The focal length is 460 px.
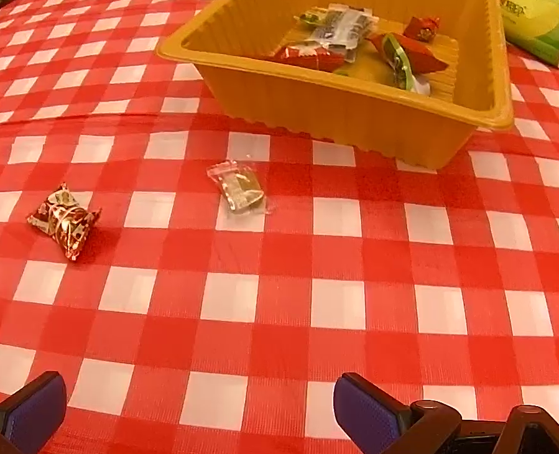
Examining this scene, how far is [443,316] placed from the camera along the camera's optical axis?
0.754 feet

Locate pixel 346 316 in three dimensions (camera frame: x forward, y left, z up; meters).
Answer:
(0.229, -0.034, -0.044)

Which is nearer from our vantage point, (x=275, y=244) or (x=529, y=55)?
(x=275, y=244)

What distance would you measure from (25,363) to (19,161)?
16.8 cm

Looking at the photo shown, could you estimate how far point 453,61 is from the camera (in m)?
0.394

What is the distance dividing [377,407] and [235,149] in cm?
22.3

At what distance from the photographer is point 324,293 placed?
0.238 metres

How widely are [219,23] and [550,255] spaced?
27.4 cm

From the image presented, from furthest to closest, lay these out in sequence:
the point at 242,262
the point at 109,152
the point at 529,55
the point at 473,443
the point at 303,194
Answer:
the point at 529,55, the point at 109,152, the point at 303,194, the point at 242,262, the point at 473,443

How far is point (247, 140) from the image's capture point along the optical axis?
30.5 cm

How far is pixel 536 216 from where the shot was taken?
0.274 m

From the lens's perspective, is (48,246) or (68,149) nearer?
(48,246)

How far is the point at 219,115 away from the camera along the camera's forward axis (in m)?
0.330

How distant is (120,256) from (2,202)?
109mm

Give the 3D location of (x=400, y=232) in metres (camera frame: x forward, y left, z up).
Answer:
(0.263, -0.070, -0.003)

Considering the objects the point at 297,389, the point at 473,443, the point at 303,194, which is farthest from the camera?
the point at 303,194

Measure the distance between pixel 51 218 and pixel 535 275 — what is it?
11.39 inches

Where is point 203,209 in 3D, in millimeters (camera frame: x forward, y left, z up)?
(273, 45, 11)

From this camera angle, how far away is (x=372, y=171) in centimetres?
29.3

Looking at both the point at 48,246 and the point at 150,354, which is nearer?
the point at 150,354

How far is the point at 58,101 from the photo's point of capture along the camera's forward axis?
1.161ft

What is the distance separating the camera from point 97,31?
0.439 m

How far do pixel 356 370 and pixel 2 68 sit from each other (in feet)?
1.477
